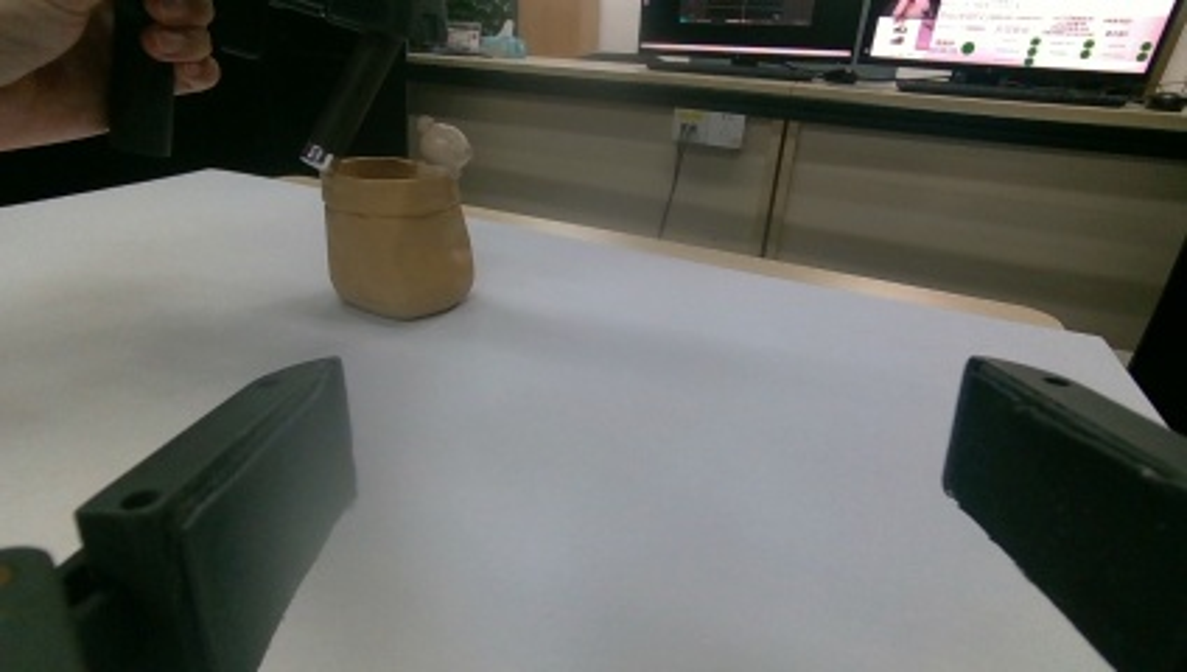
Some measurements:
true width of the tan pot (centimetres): 7
